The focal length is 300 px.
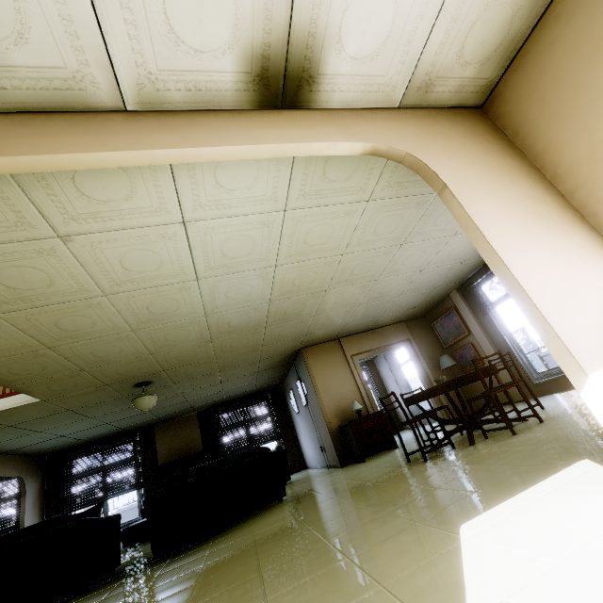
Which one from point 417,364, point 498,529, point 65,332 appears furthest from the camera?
point 417,364

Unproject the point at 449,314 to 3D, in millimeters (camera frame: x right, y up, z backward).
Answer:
(3841, -329, -7805)

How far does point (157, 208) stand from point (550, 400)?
6435 millimetres

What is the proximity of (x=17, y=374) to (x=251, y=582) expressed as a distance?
4.43m

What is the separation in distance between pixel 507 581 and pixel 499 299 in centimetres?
633

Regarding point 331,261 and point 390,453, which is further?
point 390,453

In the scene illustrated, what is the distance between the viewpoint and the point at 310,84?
2.08m

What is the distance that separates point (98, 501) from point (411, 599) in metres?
10.7

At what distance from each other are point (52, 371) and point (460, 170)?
5790 mm

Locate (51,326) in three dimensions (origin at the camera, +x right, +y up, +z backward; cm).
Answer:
(-296, -30, -357)

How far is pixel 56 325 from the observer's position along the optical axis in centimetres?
358

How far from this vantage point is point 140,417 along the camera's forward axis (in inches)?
336

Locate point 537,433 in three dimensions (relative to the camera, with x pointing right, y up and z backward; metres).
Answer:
(2.44, -1.37, -3.11)

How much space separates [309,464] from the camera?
9.37 meters

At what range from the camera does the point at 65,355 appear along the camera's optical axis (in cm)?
425

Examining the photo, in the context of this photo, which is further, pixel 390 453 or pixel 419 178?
pixel 390 453

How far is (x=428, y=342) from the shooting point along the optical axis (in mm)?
8367

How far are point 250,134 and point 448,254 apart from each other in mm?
4661

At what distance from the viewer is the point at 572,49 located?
2.05m

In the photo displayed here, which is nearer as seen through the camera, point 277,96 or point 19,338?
point 277,96

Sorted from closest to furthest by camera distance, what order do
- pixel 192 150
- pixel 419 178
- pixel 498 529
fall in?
pixel 498 529 < pixel 192 150 < pixel 419 178

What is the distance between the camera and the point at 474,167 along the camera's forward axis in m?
2.24

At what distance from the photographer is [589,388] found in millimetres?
1517
